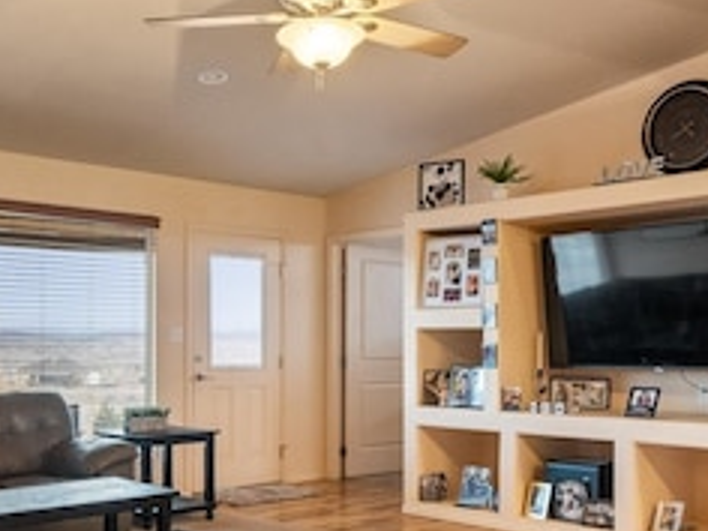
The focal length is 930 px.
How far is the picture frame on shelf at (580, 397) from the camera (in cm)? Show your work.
Edges: (550, 395), (612, 395)
True span ≈ 36.9 cm
Apparent span = 612 - 550 = 62 px
Depth = focal length × true span / apparent span = 930 × 36.9 / 62 = 553.5 cm
